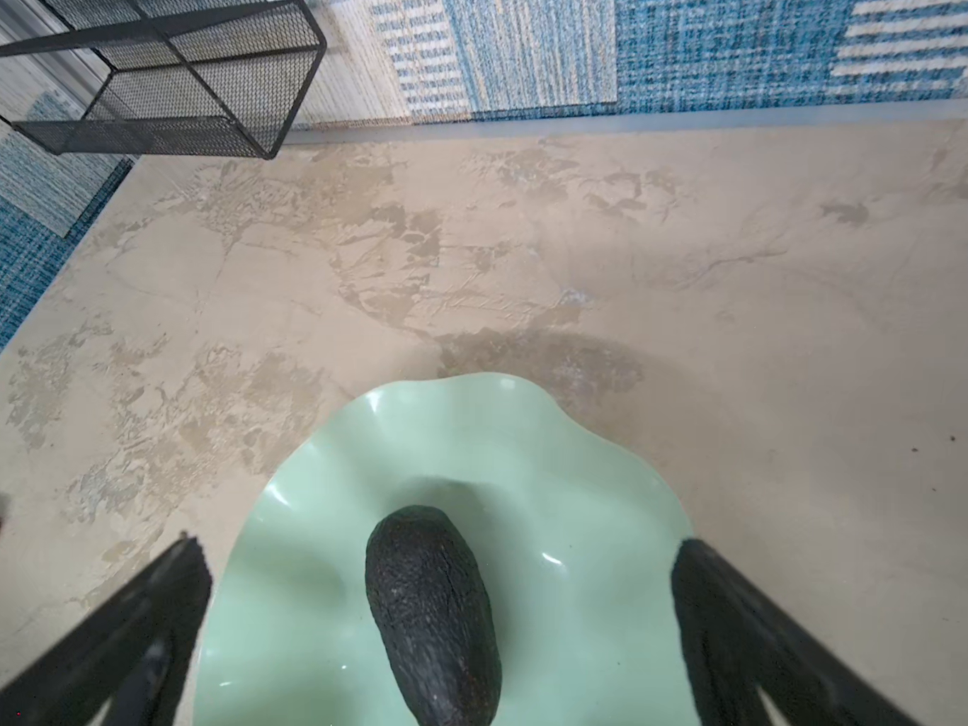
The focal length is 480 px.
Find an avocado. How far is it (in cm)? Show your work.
Pixel: (425, 585)
Opposite edges: (382, 640), (489, 603)
Apparent size = sqrt((489 - 382)**2 + (640 - 603)**2) = 113 px
Actual size ~ 5.0 cm
Distance = focal length * actual size / apparent size = 480 * 5.0 / 113 = 21.2 cm
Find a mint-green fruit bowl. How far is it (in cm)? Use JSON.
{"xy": [571, 520], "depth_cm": 23.1}
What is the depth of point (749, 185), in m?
0.314
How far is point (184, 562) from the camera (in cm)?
8.8
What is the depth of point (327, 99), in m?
0.510
